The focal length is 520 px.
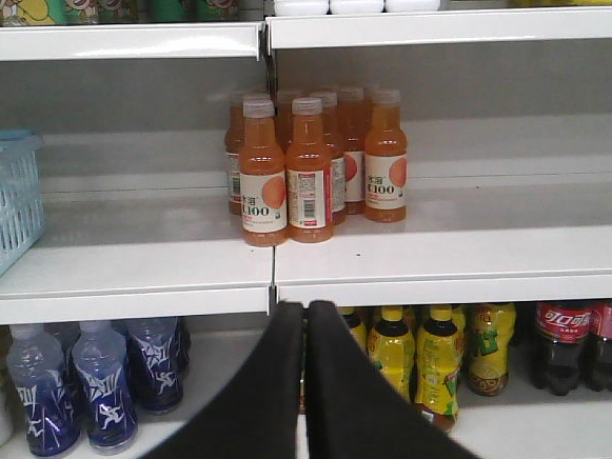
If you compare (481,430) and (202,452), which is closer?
(202,452)

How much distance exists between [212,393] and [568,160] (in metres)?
0.749

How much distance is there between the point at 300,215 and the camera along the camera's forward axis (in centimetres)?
71.7

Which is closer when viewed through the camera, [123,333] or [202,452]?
[202,452]

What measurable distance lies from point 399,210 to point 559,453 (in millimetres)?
413

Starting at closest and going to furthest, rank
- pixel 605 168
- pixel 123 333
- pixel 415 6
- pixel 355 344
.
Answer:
pixel 355 344 → pixel 415 6 → pixel 123 333 → pixel 605 168

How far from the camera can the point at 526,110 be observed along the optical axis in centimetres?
90.4

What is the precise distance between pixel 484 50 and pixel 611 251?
0.385 metres

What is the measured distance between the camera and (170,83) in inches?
34.15

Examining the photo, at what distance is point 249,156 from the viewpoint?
2.250 ft

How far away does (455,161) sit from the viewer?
0.934 meters

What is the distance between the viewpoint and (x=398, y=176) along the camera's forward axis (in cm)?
76.9

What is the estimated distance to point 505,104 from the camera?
901 millimetres

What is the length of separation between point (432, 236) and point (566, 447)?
36.4cm

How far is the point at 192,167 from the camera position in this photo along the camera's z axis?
920 millimetres

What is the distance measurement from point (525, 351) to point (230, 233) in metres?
0.572

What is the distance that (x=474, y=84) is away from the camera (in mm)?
886

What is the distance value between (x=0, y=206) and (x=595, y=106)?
36.80 inches

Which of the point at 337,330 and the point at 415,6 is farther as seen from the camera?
the point at 415,6

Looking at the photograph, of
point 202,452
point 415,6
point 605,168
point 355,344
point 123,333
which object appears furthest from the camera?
point 605,168

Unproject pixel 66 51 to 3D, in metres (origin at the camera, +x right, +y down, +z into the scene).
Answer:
(-0.233, -0.174, 0.504)

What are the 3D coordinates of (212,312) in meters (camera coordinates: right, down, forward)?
(-0.111, 0.098, 0.622)

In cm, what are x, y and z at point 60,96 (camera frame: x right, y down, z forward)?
(-41.0, -22.3, 86.7)
